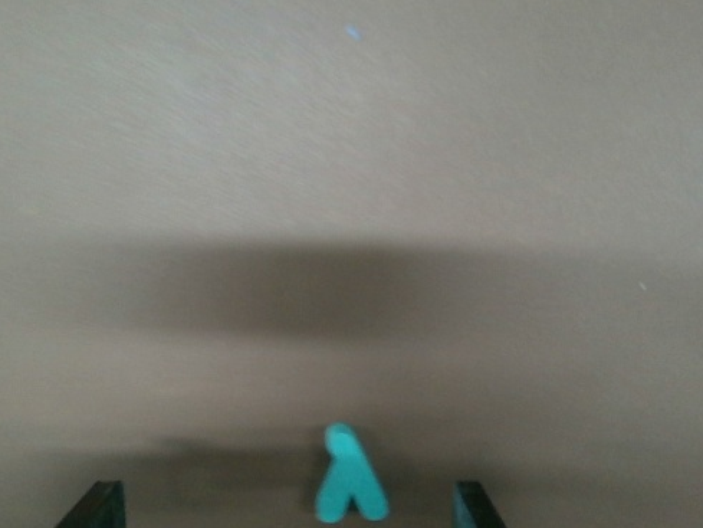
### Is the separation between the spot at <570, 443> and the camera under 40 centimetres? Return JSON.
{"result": true}

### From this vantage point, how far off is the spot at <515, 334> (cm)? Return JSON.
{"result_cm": 19.1}

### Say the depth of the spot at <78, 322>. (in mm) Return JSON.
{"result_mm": 177}

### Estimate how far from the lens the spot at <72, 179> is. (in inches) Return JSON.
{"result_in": 6.7}

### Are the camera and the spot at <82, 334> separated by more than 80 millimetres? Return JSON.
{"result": true}

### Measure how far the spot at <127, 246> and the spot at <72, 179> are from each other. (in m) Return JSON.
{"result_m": 0.027}

